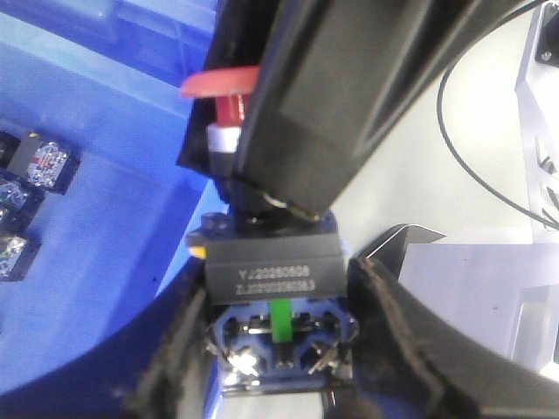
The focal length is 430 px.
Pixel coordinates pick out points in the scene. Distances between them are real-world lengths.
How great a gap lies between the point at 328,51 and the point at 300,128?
18 mm

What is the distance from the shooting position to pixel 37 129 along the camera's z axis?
358 mm

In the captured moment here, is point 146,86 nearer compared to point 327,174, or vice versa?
point 327,174

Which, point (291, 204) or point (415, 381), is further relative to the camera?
point (291, 204)

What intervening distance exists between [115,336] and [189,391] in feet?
0.071

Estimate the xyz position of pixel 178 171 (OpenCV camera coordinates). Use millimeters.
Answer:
(-77, -15, 327)

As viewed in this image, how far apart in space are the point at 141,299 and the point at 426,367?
1.051 feet

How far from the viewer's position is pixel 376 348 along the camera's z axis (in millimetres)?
94

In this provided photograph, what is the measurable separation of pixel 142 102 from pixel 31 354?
22.9 centimetres

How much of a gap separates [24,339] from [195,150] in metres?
0.302

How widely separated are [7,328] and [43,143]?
0.475 feet

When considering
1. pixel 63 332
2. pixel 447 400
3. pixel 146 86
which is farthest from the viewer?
pixel 63 332

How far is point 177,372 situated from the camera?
0.264 ft

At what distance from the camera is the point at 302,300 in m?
0.110

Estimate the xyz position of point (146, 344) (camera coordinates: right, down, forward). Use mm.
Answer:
(-23, 27, 76)

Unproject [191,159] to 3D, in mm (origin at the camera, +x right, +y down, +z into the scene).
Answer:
(-25, -9, 120)

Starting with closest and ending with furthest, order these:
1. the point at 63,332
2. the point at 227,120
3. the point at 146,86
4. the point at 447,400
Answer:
the point at 447,400
the point at 227,120
the point at 146,86
the point at 63,332

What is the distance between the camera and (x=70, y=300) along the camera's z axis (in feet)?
1.131

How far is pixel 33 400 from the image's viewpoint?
60 mm

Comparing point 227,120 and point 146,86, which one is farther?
point 146,86

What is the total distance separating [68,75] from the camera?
0.235m

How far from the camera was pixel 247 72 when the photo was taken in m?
0.101

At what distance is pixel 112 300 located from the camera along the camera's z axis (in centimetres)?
35.0
